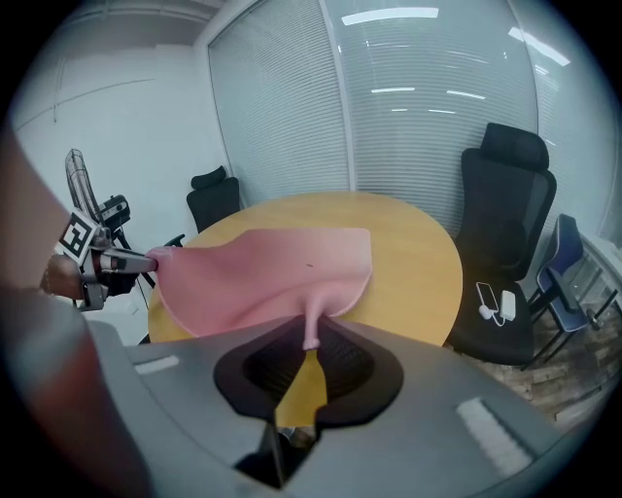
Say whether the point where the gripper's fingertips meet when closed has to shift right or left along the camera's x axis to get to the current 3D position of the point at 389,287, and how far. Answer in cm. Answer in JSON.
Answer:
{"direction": "right", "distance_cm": 13.6}

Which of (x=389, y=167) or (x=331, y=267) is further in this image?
(x=389, y=167)

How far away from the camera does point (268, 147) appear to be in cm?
90.5

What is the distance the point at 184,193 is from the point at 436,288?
171.9 centimetres

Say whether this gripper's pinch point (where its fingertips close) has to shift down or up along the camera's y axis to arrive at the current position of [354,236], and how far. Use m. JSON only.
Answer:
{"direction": "up", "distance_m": 0.074}

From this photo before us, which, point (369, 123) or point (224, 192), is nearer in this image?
point (369, 123)

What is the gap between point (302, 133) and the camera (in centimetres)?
76.5

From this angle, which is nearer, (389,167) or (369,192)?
(389,167)

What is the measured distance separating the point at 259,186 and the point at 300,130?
1.896 ft

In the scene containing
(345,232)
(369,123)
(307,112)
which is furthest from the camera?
(307,112)

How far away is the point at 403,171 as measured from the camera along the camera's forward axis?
0.652 m

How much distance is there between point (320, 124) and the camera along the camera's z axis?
69.3cm

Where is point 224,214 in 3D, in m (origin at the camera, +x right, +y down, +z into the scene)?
(-0.790, -0.274, 1.176)

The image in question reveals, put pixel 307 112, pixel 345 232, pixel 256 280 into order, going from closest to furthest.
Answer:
1. pixel 256 280
2. pixel 345 232
3. pixel 307 112

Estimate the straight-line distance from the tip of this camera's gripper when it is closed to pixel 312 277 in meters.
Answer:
0.148

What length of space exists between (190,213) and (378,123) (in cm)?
162.6

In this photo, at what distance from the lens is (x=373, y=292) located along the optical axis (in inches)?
8.87

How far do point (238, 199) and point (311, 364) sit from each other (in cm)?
135.5

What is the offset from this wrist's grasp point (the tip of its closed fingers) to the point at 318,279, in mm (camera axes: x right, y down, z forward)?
(15, 5, 133)

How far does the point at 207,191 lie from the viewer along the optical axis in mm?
1104

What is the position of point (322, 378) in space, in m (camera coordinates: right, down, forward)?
(0.010, 0.154, 0.133)

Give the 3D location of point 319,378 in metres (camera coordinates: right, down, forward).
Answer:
(0.007, 0.155, 0.134)

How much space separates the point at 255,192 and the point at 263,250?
3.440 ft

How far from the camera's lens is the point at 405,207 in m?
0.508

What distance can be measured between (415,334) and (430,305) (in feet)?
0.188

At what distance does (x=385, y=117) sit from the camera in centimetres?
54.2

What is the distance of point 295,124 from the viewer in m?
0.747
